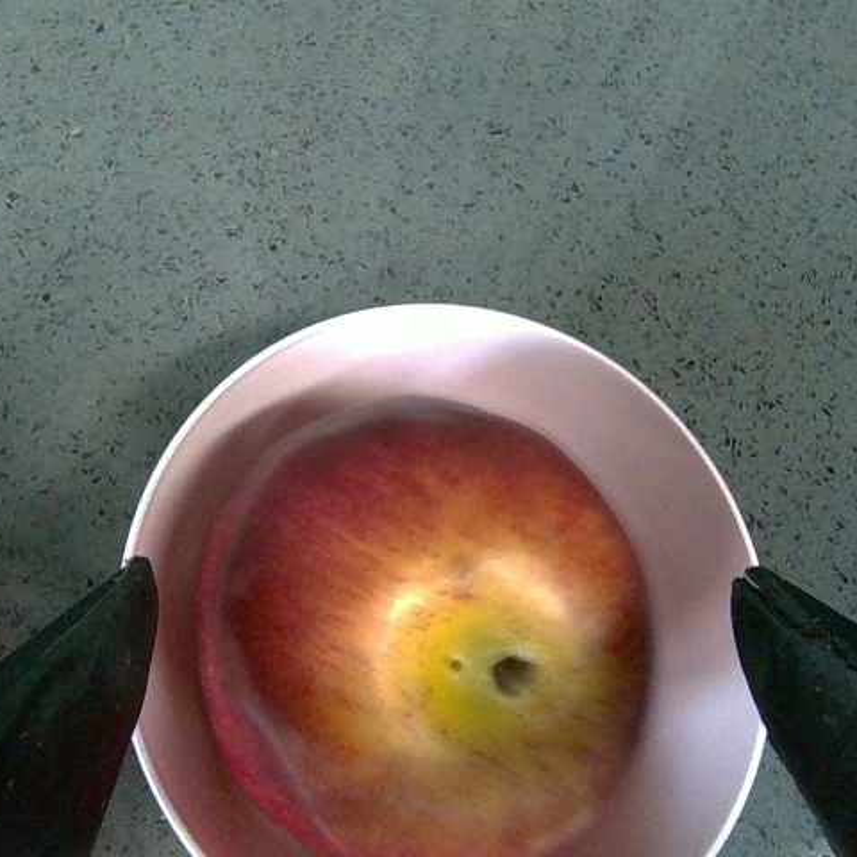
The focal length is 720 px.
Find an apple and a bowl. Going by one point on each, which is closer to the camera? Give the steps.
Apple: at (427, 643), depth ≈ 10.2 cm
Bowl: at (513, 366), depth ≈ 13.5 cm
Comparison: 10.2 < 13.5
Closer: apple
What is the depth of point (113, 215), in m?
0.192
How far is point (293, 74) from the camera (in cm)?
22.0
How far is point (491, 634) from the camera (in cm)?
10.4
